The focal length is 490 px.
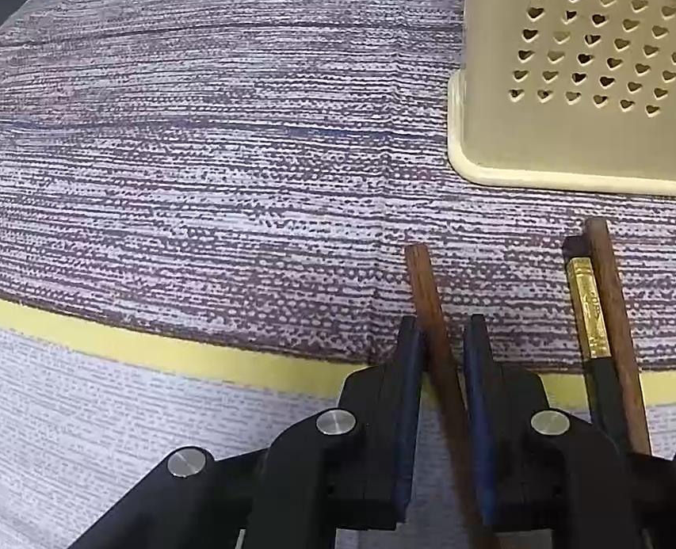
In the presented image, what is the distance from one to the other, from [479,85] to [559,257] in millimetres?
59

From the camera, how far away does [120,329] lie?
5.67 inches

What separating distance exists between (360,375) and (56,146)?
0.175 meters

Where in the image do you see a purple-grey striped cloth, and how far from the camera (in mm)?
(203,110), 189 mm

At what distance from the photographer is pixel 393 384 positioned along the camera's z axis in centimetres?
9.6

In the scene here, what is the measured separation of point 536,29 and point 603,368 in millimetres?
93

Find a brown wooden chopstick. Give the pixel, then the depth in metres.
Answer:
[430, 303], 0.135 metres

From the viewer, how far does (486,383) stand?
0.302ft

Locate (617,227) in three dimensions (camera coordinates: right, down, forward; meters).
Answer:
(0.093, -0.014, 0.143)

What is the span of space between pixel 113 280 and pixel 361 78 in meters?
0.125

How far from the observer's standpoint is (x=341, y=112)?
0.181 meters

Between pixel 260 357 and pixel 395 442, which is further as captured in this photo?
pixel 260 357

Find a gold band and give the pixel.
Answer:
[588, 310]

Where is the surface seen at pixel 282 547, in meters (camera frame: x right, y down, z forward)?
(-0.009, 0.037, 0.060)

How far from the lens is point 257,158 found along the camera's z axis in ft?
0.565

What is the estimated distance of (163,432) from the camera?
127mm

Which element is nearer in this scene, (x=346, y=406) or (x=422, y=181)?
(x=346, y=406)

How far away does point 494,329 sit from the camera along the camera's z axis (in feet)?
0.431

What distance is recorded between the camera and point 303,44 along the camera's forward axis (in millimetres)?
207
